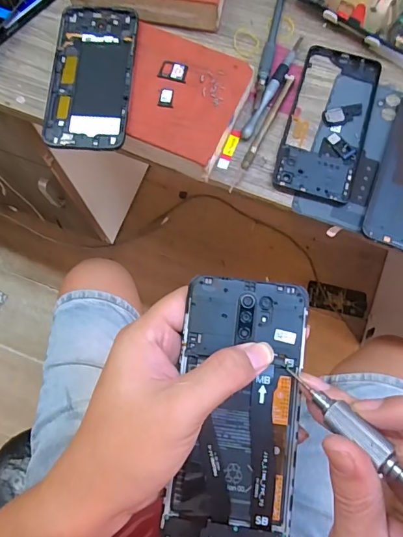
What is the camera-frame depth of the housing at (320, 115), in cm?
42.4
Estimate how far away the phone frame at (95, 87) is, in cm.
39.6
